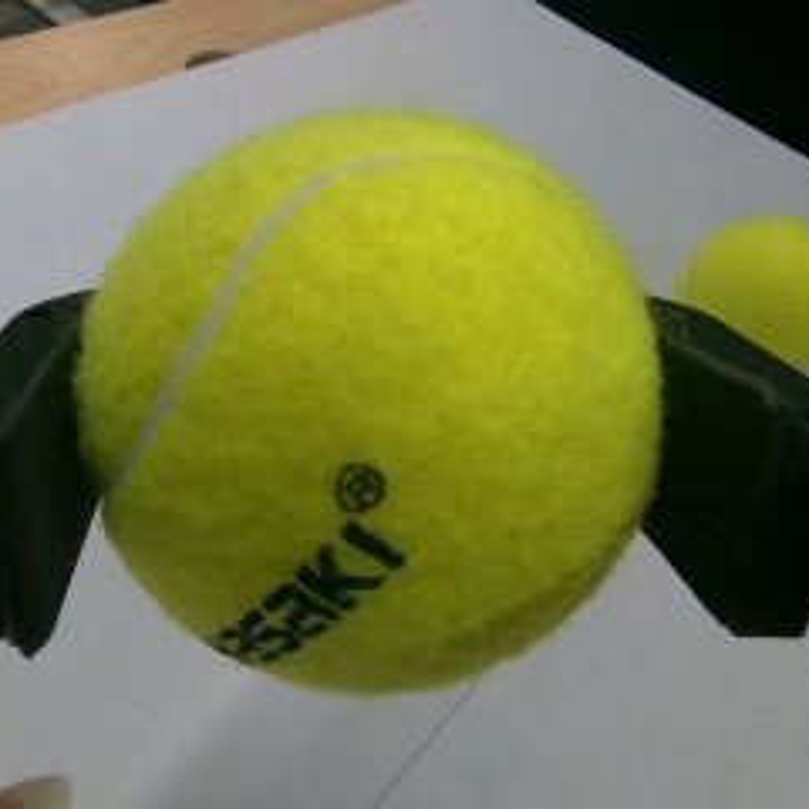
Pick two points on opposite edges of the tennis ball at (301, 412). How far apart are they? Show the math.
Real size ≈ 6.7 cm
Endpoints: (84, 449), (656, 354)
Apparent size = √((656 − 84)² + (449 − 354)²) = 580 px
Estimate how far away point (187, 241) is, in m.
0.077
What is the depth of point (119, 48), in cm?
43.2
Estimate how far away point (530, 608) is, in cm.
7.9
